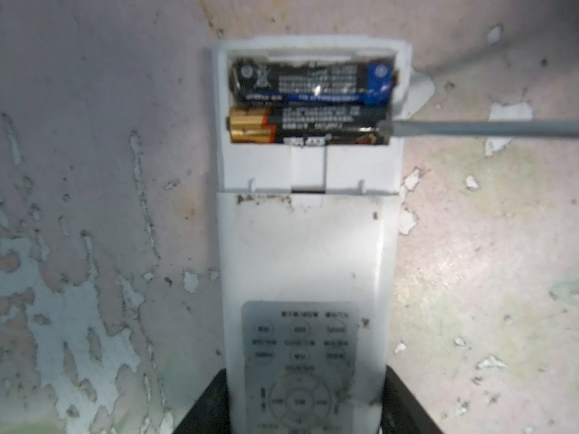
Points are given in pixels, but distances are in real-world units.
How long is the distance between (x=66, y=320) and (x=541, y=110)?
7.31 inches

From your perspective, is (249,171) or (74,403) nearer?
(249,171)

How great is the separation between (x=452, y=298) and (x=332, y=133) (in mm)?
70

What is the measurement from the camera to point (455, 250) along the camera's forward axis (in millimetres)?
82

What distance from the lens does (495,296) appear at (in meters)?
0.08

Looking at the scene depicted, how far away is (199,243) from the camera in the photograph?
0.300 ft

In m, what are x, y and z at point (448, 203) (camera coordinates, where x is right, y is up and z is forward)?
(0.055, 0.004, 0.081)

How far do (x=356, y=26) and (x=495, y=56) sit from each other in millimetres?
43

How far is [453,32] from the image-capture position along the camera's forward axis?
7.6 cm

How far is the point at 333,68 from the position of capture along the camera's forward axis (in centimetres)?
8.0

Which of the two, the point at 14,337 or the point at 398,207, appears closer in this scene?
the point at 398,207

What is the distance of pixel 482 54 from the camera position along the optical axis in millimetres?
75

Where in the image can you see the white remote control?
(303, 244)

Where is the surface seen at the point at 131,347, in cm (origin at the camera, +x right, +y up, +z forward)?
(-6.4, -5.0, 10.0)

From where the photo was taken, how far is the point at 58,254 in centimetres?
9.8

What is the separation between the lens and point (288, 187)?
0.268 feet

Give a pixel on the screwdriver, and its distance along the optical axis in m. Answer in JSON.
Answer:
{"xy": [510, 130], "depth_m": 0.075}

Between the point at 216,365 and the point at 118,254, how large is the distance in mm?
56
